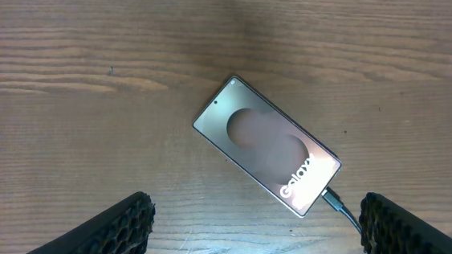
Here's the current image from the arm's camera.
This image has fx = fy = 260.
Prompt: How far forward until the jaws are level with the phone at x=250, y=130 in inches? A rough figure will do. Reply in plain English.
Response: Moving straight along its axis, the tool tip reaches the level of the phone at x=250, y=130 after 7 in.

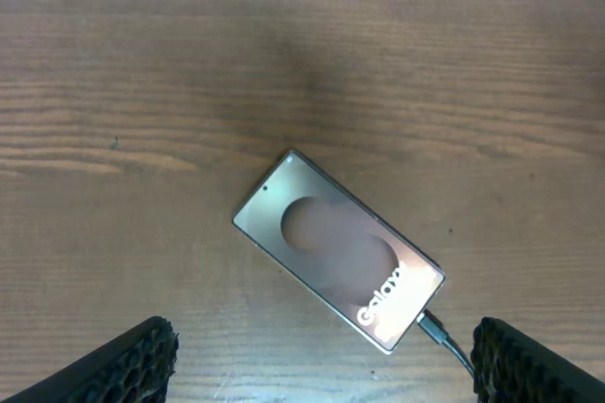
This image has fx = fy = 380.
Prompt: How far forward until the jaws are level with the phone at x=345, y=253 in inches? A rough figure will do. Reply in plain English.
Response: Moving straight along its axis, the tool tip reaches the level of the phone at x=345, y=253 after 7 in.

